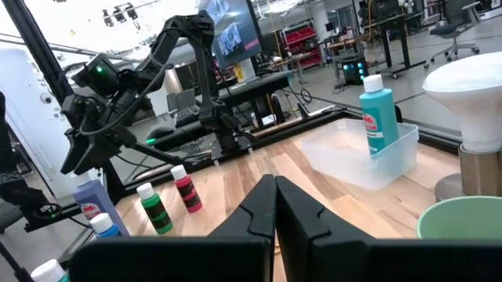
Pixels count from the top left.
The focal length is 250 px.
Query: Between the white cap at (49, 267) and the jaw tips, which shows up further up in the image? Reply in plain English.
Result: In the image, the jaw tips appear further up.
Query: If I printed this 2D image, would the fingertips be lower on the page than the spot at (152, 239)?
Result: Nope.
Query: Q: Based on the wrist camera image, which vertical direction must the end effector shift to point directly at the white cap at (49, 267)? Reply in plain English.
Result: In this camera frame, the fingers aim at the white cap at (49, 267) once they move down.
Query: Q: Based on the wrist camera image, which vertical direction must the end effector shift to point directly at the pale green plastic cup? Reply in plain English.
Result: In this camera frame, the fingers aim at the pale green plastic cup once they move down.
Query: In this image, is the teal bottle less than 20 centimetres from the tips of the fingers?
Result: Nope.
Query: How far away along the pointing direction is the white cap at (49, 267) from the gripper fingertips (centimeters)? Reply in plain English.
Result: The approach-axis offset between the TCP and the white cap at (49, 267) is 14 centimetres.
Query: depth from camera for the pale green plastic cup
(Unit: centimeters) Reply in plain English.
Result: The camera is separated from the pale green plastic cup by 19 centimetres.
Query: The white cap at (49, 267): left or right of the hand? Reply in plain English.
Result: Relative to the gripper, the white cap at (49, 267) is on the left.
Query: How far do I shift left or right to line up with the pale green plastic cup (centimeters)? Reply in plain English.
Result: To be in line with the pale green plastic cup, the fingertips should slide 15 centimetres right.
